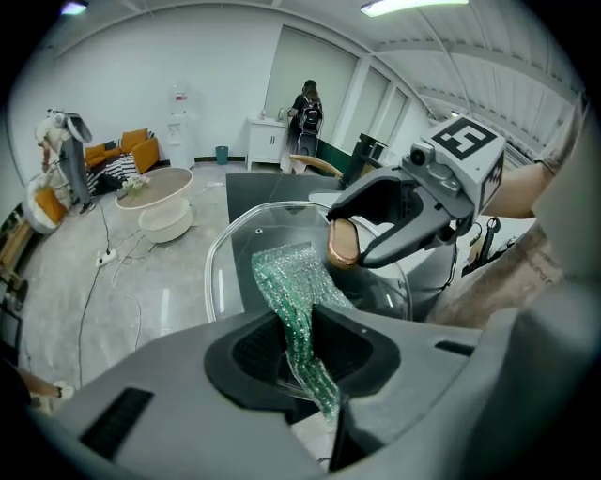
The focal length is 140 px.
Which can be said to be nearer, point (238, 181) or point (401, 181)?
point (401, 181)

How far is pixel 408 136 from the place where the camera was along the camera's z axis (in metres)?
3.03

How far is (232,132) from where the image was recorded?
1.97m

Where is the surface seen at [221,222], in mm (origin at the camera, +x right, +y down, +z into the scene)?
(-716, -138, 1220)

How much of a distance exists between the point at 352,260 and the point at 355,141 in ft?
13.15

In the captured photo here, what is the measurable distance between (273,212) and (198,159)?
9.309ft

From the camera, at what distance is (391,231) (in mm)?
116

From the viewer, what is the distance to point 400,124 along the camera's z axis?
8.945 ft

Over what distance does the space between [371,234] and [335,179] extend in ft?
0.99

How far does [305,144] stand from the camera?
2186 mm

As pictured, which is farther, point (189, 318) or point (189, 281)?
point (189, 281)

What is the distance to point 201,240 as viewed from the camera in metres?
1.03

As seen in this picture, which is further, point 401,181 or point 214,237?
point 214,237

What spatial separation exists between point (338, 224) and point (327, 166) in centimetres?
91.4

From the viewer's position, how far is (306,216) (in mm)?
269

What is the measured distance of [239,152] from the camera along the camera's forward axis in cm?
226.5

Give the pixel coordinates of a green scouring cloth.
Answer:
[286, 272]

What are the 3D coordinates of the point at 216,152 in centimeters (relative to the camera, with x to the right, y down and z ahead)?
(-136.8, -143.1, 197.0)
